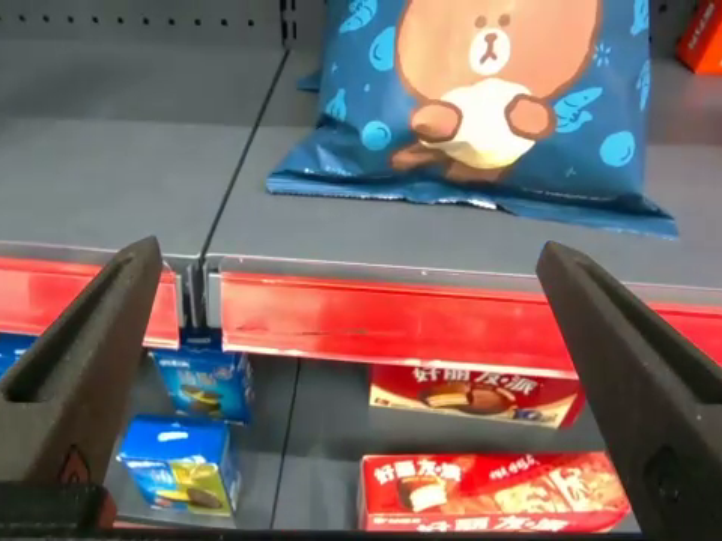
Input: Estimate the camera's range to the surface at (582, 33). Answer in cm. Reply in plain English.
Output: It's roughly 26.2 centimeters from the lens.
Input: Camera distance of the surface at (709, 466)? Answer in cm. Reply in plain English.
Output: Roughly 7.2 centimeters.
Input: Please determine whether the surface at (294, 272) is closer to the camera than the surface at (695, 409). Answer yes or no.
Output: no
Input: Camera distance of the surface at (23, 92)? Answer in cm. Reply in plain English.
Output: I'd say 36.4 centimeters.
